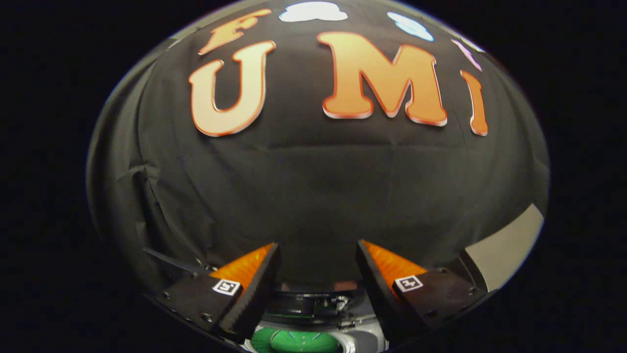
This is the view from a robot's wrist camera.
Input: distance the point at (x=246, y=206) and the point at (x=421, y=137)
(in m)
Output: Approx. 0.595 m
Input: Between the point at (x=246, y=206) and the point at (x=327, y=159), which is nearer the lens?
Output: The point at (x=327, y=159)
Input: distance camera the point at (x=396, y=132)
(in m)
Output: Approx. 0.375 m
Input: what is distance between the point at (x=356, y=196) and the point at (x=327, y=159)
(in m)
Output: Approx. 0.149 m
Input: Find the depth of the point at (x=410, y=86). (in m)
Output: Approx. 0.313 m
